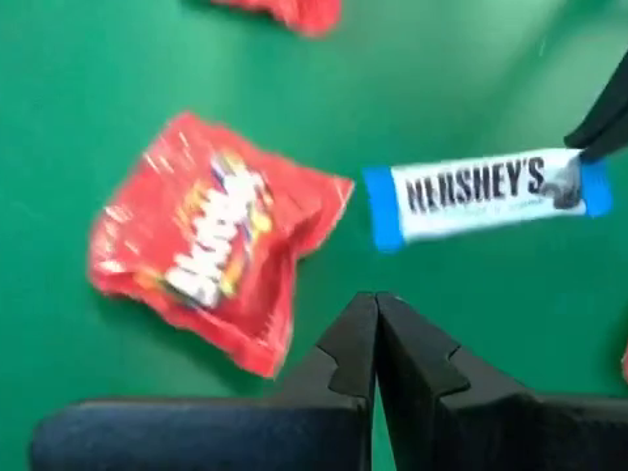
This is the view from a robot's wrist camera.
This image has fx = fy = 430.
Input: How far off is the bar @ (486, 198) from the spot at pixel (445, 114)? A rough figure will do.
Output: 8 cm
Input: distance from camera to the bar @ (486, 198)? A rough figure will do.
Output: 15 cm
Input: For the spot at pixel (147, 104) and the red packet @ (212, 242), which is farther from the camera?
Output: the spot at pixel (147, 104)
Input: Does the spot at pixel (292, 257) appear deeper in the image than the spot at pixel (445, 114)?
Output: no
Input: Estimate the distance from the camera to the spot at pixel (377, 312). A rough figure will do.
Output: 9 cm
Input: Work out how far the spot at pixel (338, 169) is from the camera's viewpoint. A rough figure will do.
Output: 18 cm
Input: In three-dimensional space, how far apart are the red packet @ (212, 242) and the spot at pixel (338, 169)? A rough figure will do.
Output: 7 cm
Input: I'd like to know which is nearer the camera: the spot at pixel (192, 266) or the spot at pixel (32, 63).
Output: the spot at pixel (192, 266)
